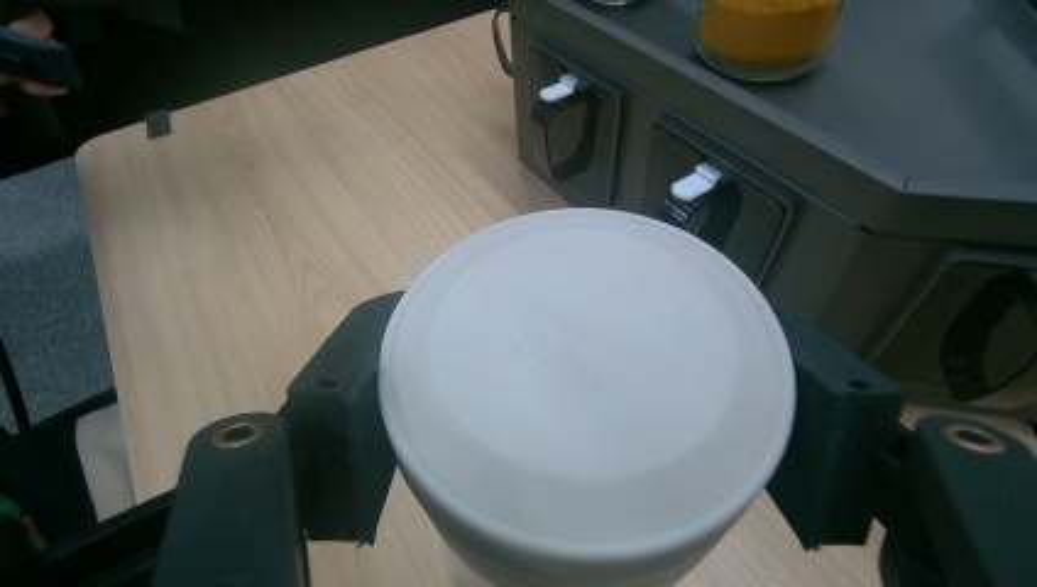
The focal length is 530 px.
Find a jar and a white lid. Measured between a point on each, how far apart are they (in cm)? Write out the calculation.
Jar: at (764, 37), depth ~ 31.2 cm
White lid: at (588, 387), depth ~ 7.4 cm
Difference in the image plane ~ 21.4 cm
Depth difference = 31.2 - 7.4 = 23.8 cm
Total distance = sqrt(difference in the image plane**2 + depth difference**2) = sqrt(21.4**2 + 23.8**2) = 32.0 cm
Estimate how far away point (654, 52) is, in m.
0.313
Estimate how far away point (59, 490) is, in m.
0.395
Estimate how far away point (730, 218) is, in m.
0.310
